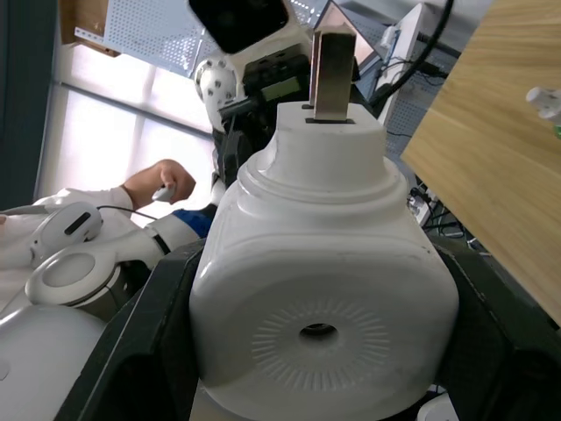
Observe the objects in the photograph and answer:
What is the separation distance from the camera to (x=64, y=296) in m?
0.27

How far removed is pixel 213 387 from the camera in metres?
0.08

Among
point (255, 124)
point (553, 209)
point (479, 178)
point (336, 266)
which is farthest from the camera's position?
point (479, 178)

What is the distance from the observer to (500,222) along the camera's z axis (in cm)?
37.0

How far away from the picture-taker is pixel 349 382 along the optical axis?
79mm

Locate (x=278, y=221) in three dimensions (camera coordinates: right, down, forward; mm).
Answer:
(0, 2, 67)

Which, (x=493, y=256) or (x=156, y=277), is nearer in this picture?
(x=156, y=277)

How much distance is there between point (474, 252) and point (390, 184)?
0.090 ft

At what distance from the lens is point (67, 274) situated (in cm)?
28.2

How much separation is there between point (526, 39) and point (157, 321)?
57.4cm

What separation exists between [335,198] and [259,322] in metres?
0.03

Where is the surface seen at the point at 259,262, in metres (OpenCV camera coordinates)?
(-0.004, 0.010, 0.061)

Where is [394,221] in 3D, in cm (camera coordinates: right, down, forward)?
(2.4, 0.2, 7.1)

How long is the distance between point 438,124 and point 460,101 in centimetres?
5.2

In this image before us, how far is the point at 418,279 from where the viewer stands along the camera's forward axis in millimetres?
64

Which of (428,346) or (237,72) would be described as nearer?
(428,346)

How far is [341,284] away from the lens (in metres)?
0.07

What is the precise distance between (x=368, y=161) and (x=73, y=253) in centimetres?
31.4

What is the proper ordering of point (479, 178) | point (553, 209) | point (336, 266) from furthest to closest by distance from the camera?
point (479, 178) → point (553, 209) → point (336, 266)

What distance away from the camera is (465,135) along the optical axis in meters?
0.49

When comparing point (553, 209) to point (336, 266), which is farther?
point (553, 209)

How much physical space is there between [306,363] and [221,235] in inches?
1.39

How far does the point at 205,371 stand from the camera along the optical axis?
7.6 centimetres
